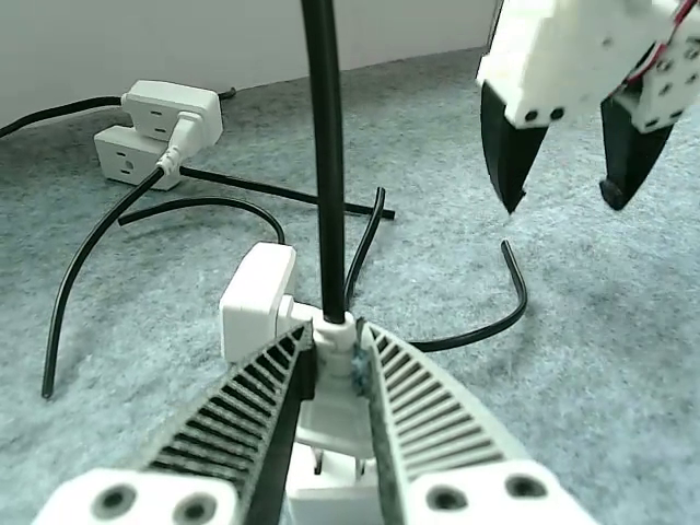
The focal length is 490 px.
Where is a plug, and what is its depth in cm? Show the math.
Position in the image: (154, 104)
Endpoints: (167, 140), (176, 84)
Span in pixels = sqrt((176 - 167)**2 + (140 - 84)**2) = 57 px
True span ~ 3.2 cm
Depth = focal length * true span / span in pixels = 490 * 3.2 / 57 = 27.5 cm
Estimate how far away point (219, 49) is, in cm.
43.9
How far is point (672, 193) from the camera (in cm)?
31.4
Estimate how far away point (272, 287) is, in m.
0.18
